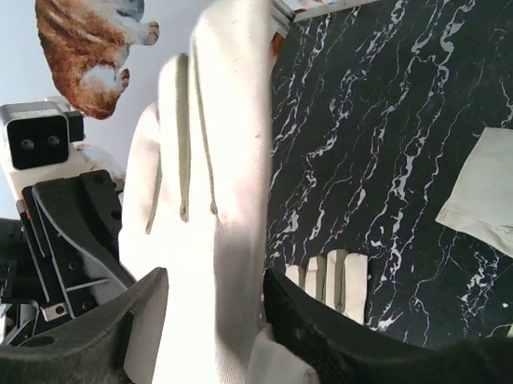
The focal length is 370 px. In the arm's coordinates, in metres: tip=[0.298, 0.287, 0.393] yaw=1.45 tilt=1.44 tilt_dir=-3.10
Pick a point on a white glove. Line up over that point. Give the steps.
White glove: pixel (224, 74)
Going straight down, the gripper lands at: (505, 363)
Error right in the picture ≈ 0.045 m (measured parallel to the ground, though from here the point appears left of the landing spot)
Error up in the picture ≈ 0.050 m
Picture right, in the arm's axes = (cos(yaw), sin(yaw)) = (cos(1.45), sin(1.45)) = (0.121, 0.993)
Picture up, in the arm's axes = (-sin(yaw), cos(yaw)) = (-0.993, 0.121)
Move = error right * picture right + error up * picture up = 0.045 * (0.121, 0.993) + 0.050 * (-0.993, 0.121) = (-0.044, 0.051) m
Target = tip + move = (0.298, 0.287) + (-0.044, 0.051) = (0.254, 0.338) m
Distance to move = sqrt((-0.044)^2 + 0.051^2) = 0.067 m
Lined up already (within 0.02 m)? 0.067 >= 0.02, so no
